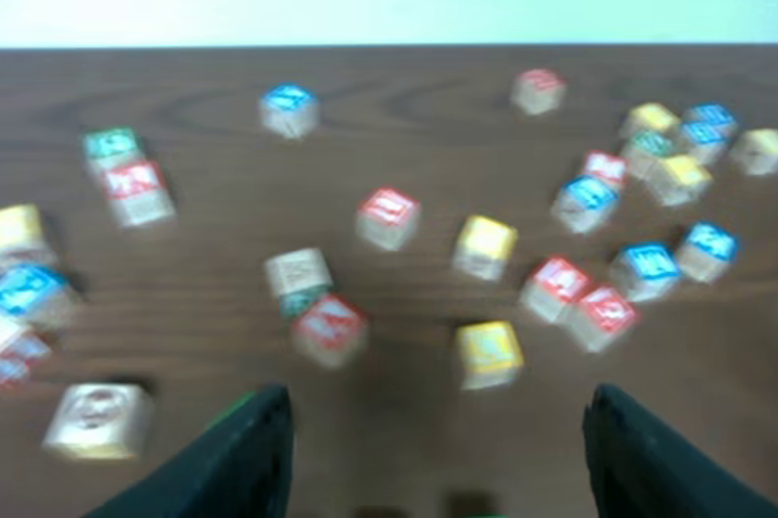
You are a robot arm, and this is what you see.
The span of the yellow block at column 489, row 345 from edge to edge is 3.5 cm.
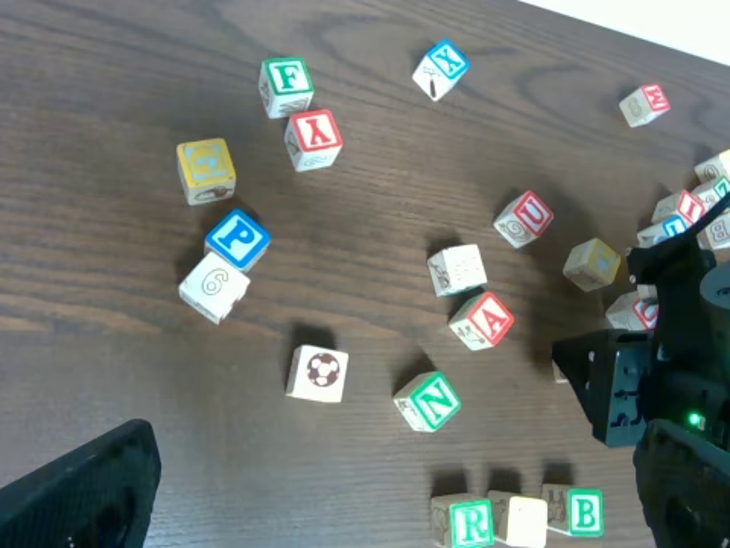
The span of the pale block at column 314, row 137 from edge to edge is 3.8 cm.
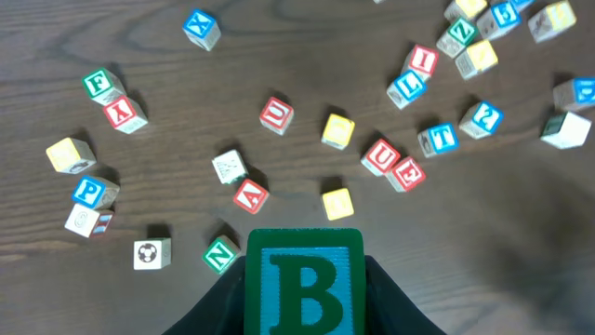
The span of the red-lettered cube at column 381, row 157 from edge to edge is 3.6 cm.
